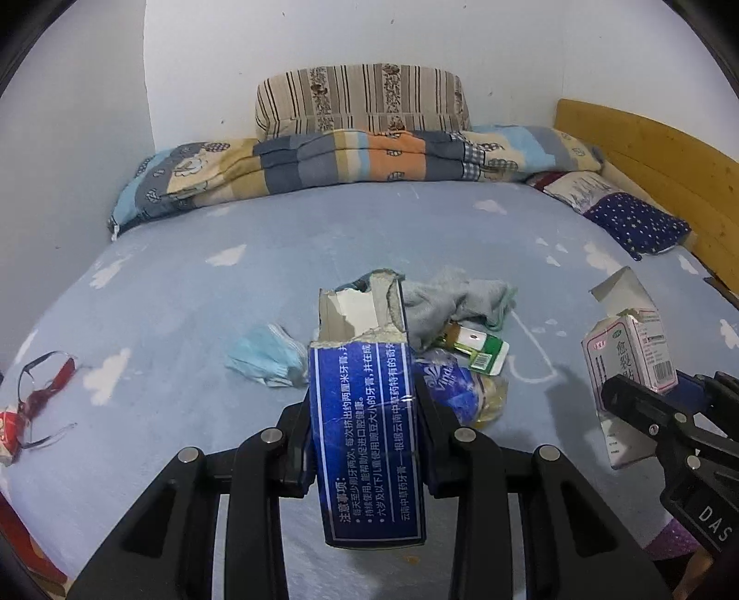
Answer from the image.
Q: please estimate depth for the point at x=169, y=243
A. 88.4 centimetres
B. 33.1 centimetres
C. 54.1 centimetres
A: C
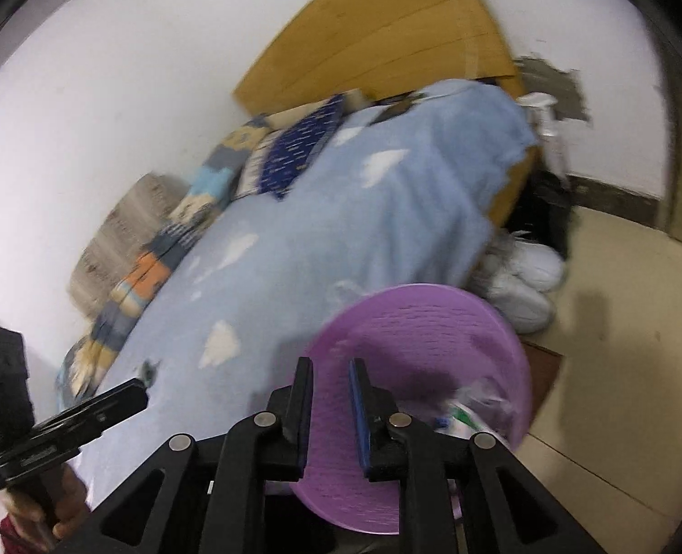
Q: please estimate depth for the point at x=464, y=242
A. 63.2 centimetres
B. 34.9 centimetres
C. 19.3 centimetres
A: B
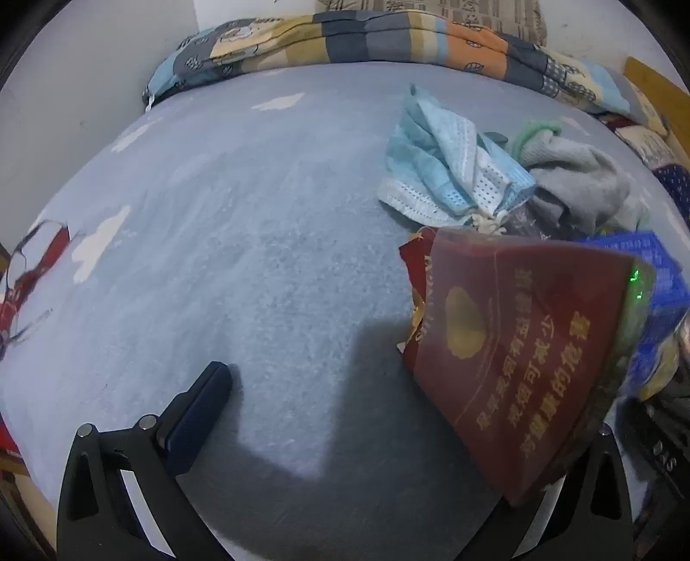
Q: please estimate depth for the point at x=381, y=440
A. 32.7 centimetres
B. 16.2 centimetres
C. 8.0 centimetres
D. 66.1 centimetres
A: C
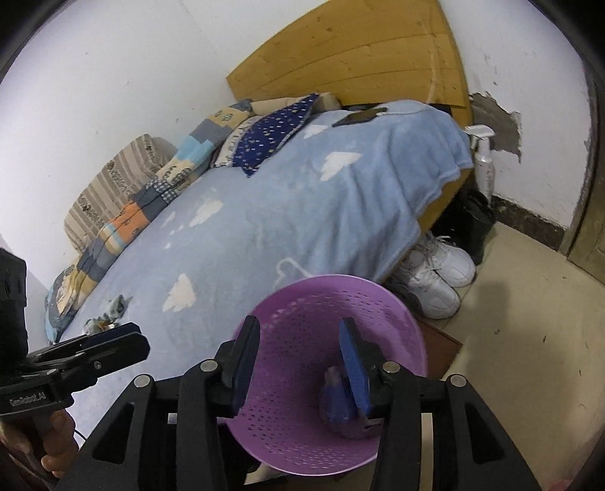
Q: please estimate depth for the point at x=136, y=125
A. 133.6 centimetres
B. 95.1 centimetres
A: B
